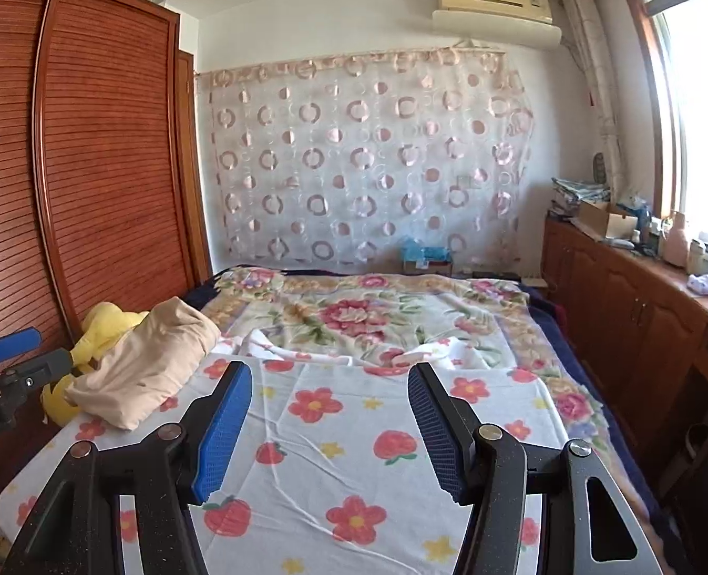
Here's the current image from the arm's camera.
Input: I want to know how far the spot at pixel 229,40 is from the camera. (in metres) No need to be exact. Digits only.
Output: 1.7
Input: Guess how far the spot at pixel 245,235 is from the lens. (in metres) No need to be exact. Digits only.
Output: 2.2
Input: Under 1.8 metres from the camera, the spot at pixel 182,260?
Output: Yep.
